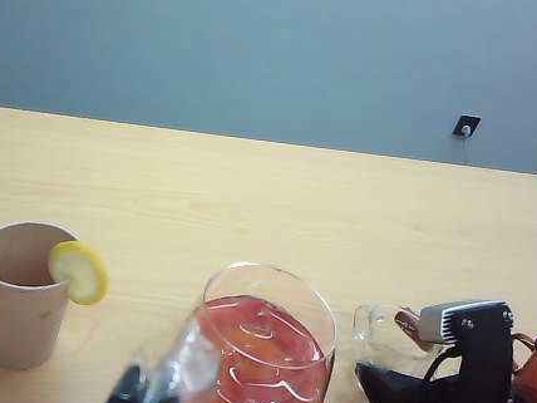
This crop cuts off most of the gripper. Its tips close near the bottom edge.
Q: How far ahead of your fingertips is the lemon slice at 74,263, counting only the way the gripper faces?
A: 0.246 m.
Q: How far left or right should I steer the arm to line up with the lemon slice at 74,263?
A: 0.081 m to the left.
